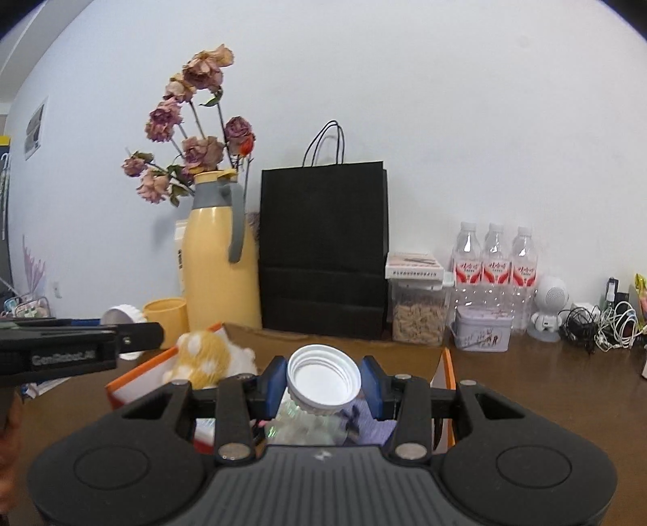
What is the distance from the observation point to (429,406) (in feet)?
0.25

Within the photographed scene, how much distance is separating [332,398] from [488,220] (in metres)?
0.58

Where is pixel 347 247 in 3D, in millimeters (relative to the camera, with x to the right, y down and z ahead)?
(42, -81, 545)

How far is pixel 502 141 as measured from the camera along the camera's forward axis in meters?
0.50

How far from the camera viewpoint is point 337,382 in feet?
0.46

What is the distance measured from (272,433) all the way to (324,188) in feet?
1.44

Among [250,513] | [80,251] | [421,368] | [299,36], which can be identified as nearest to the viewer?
[250,513]

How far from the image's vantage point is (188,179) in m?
0.51

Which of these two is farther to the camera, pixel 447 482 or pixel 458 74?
pixel 458 74

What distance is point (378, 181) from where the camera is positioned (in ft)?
1.61

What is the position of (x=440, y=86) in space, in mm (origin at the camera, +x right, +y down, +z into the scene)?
(254, -448, 507)

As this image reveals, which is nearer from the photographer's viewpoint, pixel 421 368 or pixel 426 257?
pixel 421 368

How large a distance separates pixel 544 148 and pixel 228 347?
2.359ft

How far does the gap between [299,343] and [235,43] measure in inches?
32.15

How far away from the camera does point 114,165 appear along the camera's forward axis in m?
0.82

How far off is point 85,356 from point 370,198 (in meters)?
0.49

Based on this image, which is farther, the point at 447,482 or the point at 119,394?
the point at 119,394

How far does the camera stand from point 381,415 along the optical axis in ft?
0.31

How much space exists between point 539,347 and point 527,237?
0.729ft

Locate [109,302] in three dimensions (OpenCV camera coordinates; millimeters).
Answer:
(-850, 41, 970)

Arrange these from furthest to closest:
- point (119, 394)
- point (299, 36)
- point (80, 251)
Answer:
1. point (80, 251)
2. point (299, 36)
3. point (119, 394)

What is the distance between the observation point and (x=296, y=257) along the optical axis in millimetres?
584

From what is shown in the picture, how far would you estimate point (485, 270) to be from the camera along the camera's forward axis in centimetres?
53.4
